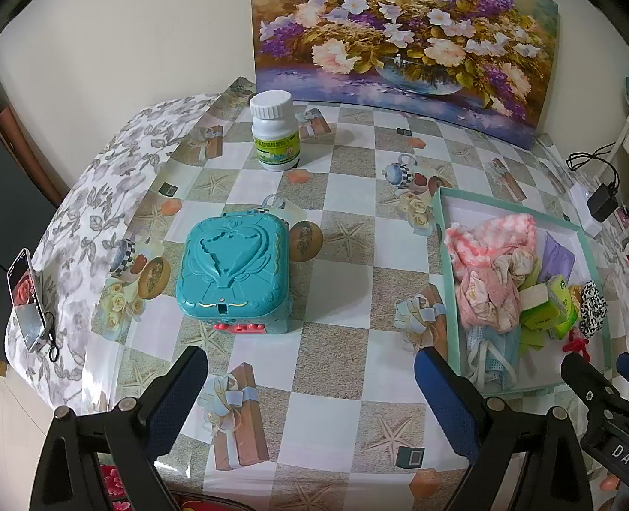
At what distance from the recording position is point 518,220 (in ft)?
0.815

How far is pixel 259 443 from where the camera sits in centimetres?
17.9

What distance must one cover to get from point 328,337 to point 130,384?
21.5 centimetres

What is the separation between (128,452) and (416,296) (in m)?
0.259

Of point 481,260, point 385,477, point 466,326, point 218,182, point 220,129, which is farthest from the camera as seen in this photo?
point 220,129

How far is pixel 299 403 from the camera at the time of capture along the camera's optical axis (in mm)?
201

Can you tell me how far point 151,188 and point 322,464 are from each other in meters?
0.383

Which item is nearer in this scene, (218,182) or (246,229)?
(246,229)

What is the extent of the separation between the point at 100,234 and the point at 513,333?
0.555 metres

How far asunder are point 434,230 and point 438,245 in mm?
21

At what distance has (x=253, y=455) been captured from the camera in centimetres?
17.2

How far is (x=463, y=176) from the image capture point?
34.0cm

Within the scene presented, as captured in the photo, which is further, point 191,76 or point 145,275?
point 191,76

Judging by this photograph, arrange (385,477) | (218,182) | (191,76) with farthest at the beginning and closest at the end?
(191,76) > (218,182) > (385,477)

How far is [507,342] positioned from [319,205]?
0.850 ft

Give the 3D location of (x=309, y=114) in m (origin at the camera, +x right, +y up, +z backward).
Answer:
(-0.007, 0.255, -0.428)

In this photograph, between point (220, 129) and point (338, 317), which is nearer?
point (338, 317)

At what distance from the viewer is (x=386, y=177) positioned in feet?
1.107

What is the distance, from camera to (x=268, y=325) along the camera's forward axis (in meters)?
0.200

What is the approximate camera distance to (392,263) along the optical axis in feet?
0.889

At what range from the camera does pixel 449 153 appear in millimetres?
367

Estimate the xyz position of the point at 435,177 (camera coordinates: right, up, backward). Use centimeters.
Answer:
(17.3, 11.4, -33.8)

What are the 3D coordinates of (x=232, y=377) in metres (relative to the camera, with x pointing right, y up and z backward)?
(-0.075, -0.110, -0.213)
